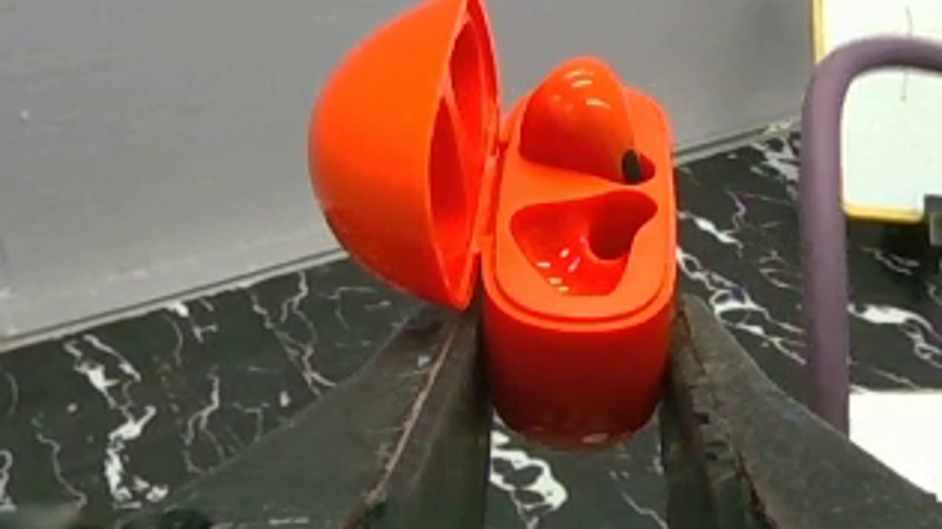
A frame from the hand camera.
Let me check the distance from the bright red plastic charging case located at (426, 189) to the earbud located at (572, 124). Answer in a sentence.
Between the bright red plastic charging case located at (426, 189) and the earbud located at (572, 124), the distance is 1.1 in.

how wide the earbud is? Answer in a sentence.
A gripper closing on the earbud needs an opening of about 0.5 in.

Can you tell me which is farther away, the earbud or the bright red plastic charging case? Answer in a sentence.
In terms of distance to the camera, between the earbud and the bright red plastic charging case the larger belongs to the earbud.

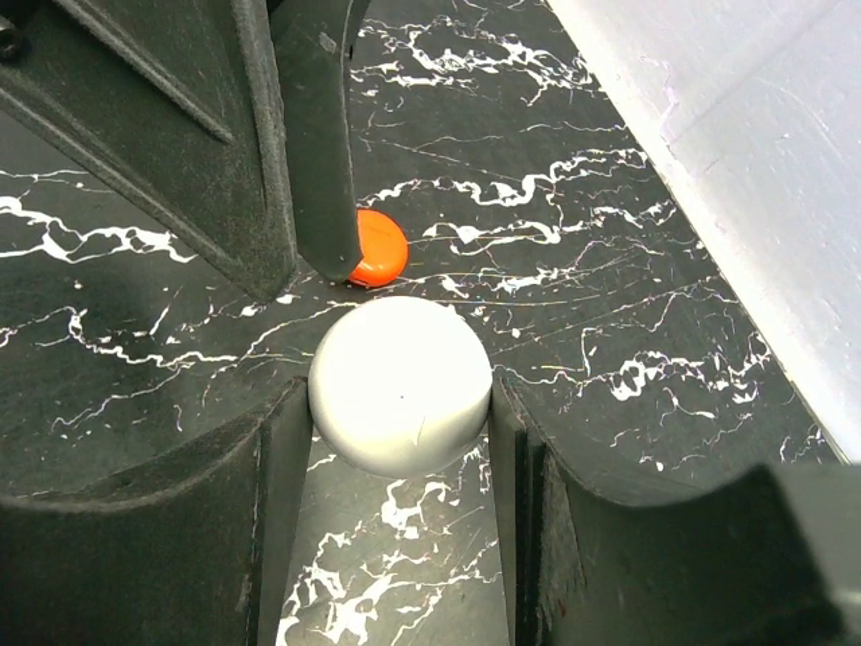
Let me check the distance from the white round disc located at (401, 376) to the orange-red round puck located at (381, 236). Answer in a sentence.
Between the white round disc located at (401, 376) and the orange-red round puck located at (381, 236), the distance is 7.9 in.

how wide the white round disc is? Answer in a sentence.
A gripper closing on the white round disc needs an opening of about 1.9 in.

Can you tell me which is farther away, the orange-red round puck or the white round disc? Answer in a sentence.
In terms of distance to the camera, between the orange-red round puck and the white round disc the larger belongs to the orange-red round puck.

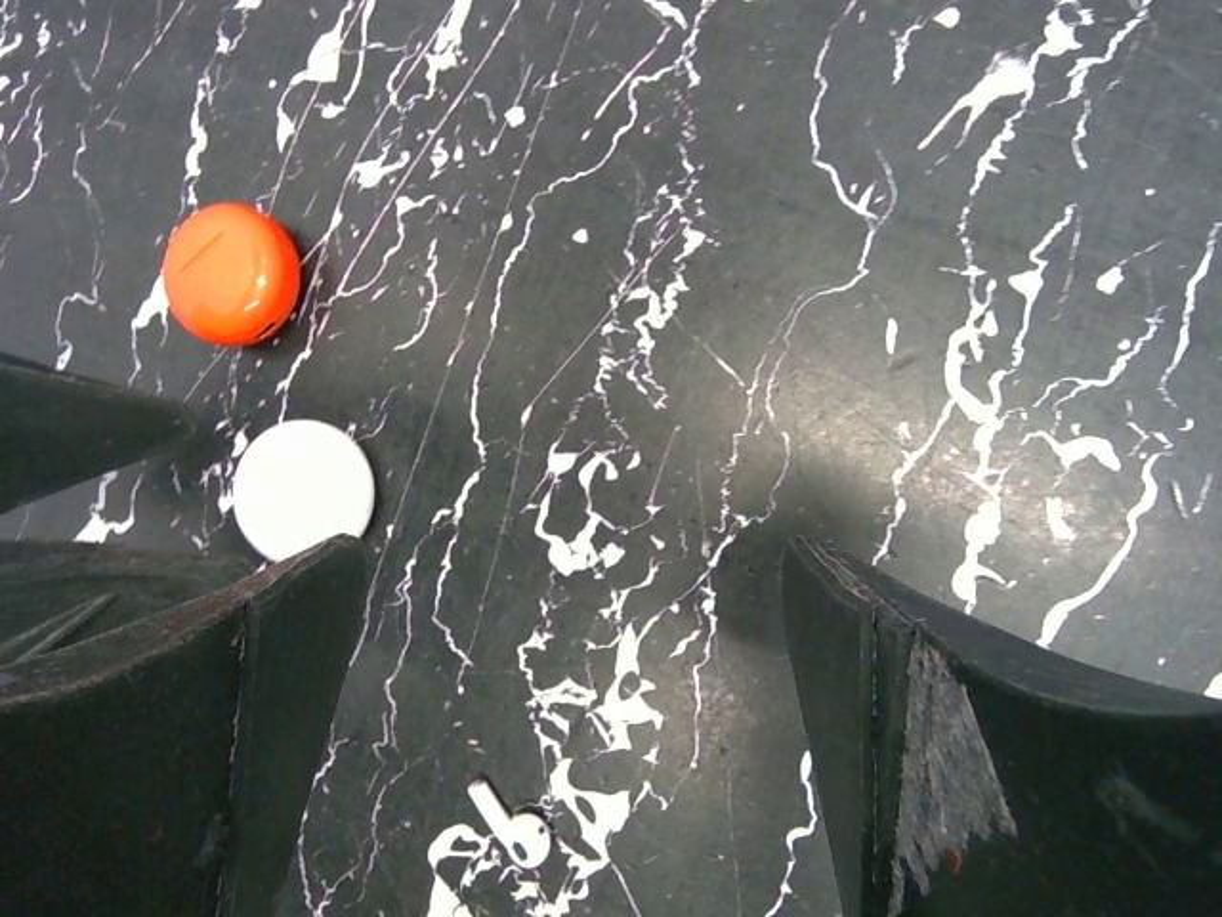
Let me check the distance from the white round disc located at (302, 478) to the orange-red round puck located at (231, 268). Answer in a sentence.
Between the white round disc located at (302, 478) and the orange-red round puck located at (231, 268), the distance is 3.0 in.

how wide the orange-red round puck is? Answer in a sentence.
A gripper closing on the orange-red round puck needs an opening of about 1.9 in.

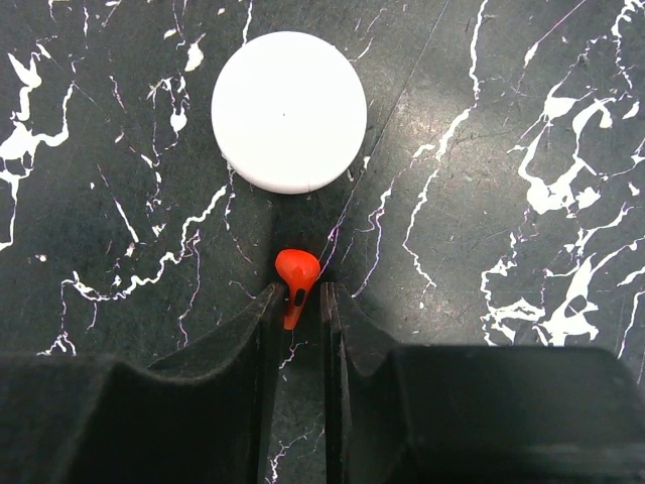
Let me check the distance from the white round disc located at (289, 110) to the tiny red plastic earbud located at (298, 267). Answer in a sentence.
Between the white round disc located at (289, 110) and the tiny red plastic earbud located at (298, 267), the distance is 2.1 in.

